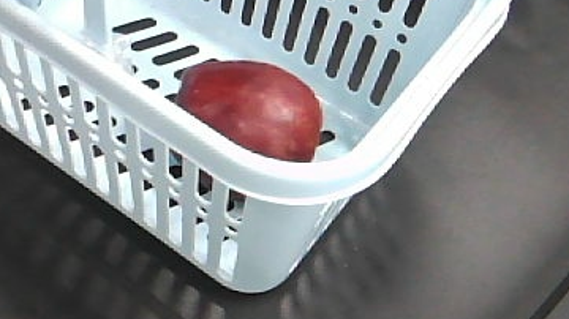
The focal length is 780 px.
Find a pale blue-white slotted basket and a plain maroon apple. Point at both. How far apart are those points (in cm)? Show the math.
Pale blue-white slotted basket: at (392, 158), depth ≈ 31.2 cm
Plain maroon apple: at (250, 108), depth ≈ 40.1 cm
Gap across the image ≈ 6.4 cm
Depth gap = 40.1 − 31.2 = 8.9 cm
Total distance = √(gap across the image² + depth gap²) = √(6.4² + 8.9²) = 11.0 cm
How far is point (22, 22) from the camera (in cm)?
31.4
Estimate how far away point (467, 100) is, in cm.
52.2
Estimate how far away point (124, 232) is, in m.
0.438
